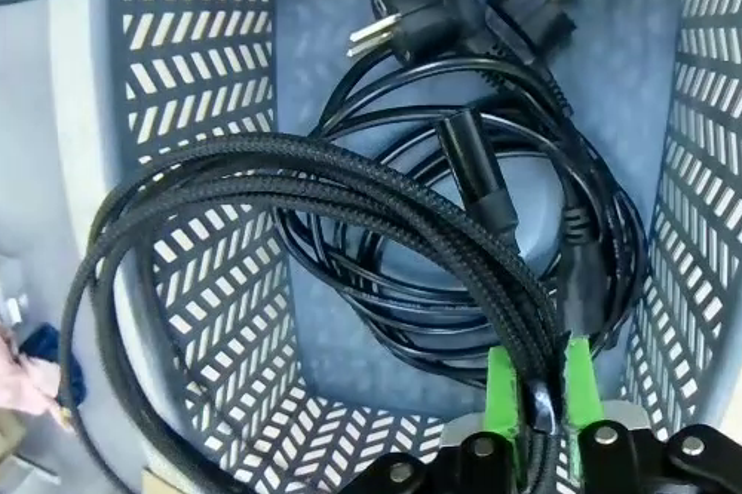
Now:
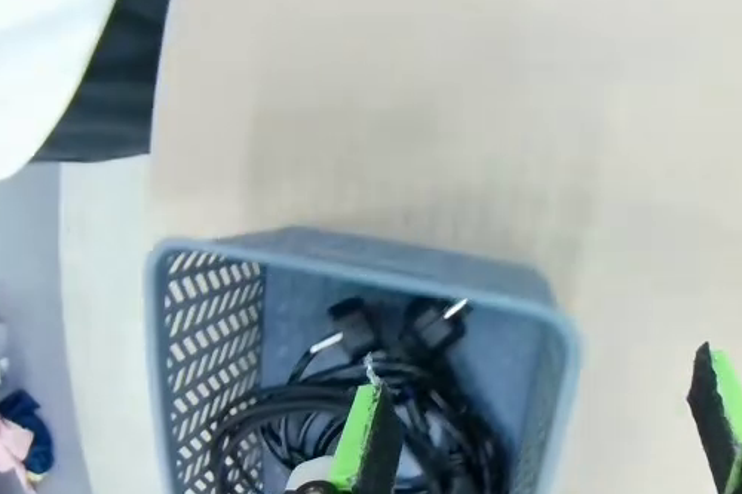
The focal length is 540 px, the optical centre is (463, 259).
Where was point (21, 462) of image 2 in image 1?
[54, 399]
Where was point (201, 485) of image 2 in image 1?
[198, 313]
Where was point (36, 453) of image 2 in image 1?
[67, 386]
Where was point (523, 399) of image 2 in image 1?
[656, 133]
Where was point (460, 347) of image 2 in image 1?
[567, 60]
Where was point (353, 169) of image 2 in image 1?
out of view
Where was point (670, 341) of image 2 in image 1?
out of view
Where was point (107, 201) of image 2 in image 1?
hidden
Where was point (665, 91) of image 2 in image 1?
out of view
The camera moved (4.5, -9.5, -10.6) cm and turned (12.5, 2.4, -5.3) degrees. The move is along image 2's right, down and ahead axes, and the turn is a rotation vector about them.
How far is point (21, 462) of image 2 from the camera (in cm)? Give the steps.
Match in image 1: (54, 399)
Lens distortion: too large to triangulate
Depth by eye: about 167.6 cm
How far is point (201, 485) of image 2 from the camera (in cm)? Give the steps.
Match in image 1: (198, 313)
Lens distortion: too large to triangulate
Depth by eye: about 31.9 cm
